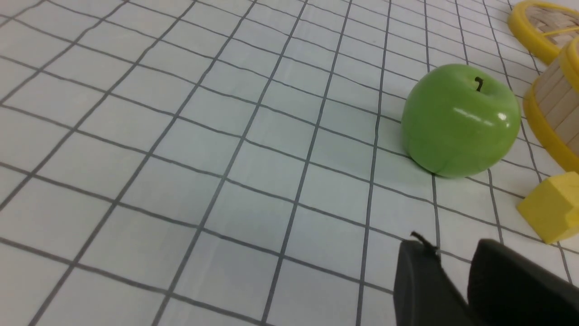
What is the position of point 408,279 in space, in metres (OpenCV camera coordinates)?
(0.029, 0.028, 0.101)

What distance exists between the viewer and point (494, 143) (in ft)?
0.917

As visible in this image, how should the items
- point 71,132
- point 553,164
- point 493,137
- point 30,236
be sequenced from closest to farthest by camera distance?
point 30,236 → point 71,132 → point 493,137 → point 553,164

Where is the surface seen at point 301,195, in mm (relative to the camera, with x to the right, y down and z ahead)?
(6, 18, 267)

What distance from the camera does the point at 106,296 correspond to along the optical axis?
196mm

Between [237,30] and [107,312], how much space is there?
0.274 meters

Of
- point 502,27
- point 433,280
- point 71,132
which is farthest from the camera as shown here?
point 502,27

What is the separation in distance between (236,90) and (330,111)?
0.256 feet

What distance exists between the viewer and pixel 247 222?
243 millimetres

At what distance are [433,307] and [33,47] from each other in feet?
1.061

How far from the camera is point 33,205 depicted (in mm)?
217

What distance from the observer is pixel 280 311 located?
0.212 m

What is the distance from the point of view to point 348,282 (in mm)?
234

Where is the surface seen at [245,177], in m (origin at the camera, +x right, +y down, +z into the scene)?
(-0.030, 0.006, 0.265)

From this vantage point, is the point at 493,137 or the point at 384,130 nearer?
the point at 493,137

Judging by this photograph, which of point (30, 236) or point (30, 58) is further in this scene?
point (30, 58)

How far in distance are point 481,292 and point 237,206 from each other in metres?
0.165

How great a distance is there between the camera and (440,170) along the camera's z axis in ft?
0.996

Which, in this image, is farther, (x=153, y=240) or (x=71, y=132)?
(x=71, y=132)

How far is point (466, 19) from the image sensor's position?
1.815ft

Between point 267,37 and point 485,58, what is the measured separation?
10.69 inches

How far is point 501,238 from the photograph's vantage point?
29.1 cm

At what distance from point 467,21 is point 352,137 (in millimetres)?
342
